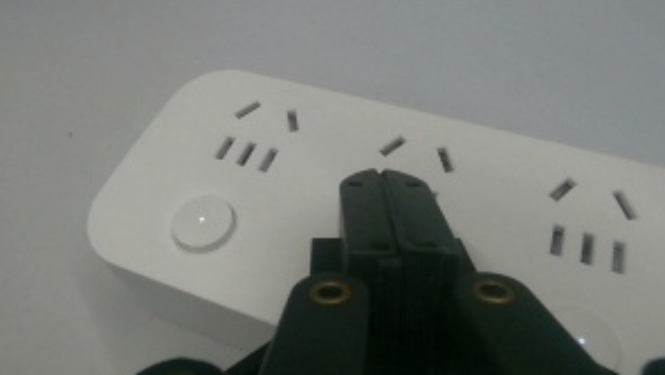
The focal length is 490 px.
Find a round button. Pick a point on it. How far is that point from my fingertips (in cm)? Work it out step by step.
Where the fingertips would meet: at (363, 221), depth ≈ 11.2 cm
Round button: at (203, 221), depth ≈ 11.8 cm
Ahead = object depth − fingertip depth = 11.8 − 11.2 = 0.6 cm
Right of the fingertips ≈ -3.8 cm
Down from the fingertips ≈ 0.0 cm
Total distance = √(ahead² + right² + down²) = √(0.6² + (-3.8)² + 0.0²) = 3.8 cm
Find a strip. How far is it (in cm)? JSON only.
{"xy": [569, 194], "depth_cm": 11.9}
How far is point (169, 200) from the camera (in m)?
0.12
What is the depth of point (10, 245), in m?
0.15
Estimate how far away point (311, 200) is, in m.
0.12
